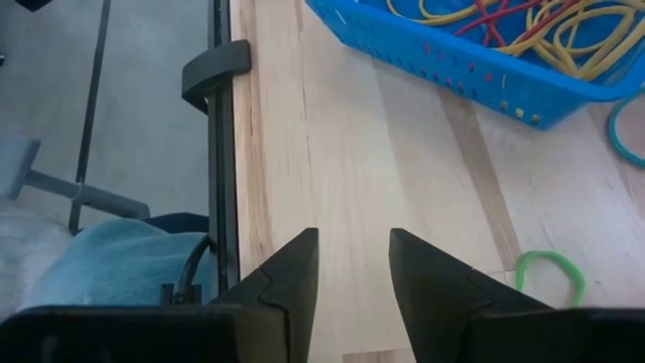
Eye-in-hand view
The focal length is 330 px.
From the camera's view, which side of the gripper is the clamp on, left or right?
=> left
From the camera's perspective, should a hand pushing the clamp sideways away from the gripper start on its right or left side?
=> right
